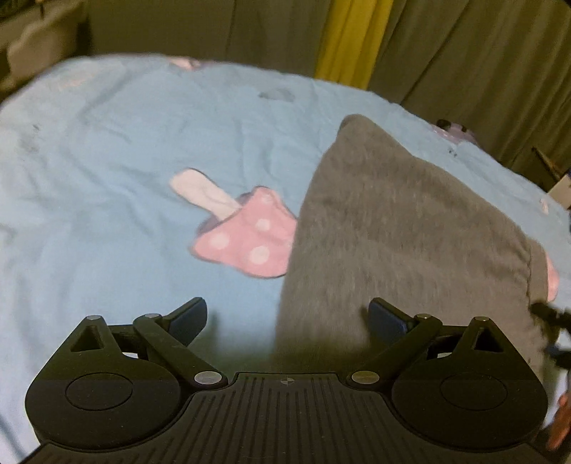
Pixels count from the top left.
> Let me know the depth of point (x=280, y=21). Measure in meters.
I'd say 0.833 meters.
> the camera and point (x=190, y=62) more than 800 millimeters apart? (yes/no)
no
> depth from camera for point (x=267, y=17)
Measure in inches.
Estimated at 32.5 inches.
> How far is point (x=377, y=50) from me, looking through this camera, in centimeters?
About 83.2 centimeters.
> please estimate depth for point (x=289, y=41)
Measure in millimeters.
I'd estimate 904 millimeters.
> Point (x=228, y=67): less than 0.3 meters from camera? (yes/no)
no
